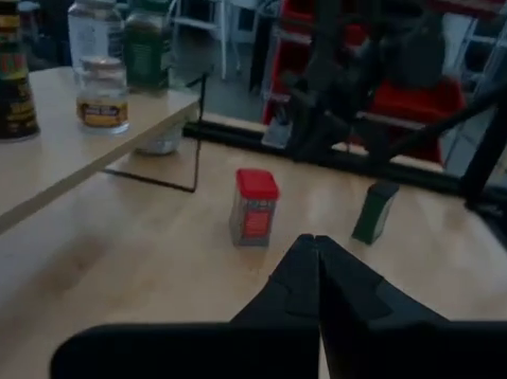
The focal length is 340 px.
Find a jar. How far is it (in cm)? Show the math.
Location: (101, 73)
Opposite edges: (99, 57), (103, 133)
Span in pixels = sqrt((103 - 99)^2 + (133 - 57)^2) = 76 px
Physical span: about 6.3 cm
Depth = focal length * physical span / span in pixels = 340 * 6.3 / 76 = 28.2 cm
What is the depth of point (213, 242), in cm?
43.1
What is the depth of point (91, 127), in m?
0.29
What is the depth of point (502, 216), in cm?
70.8
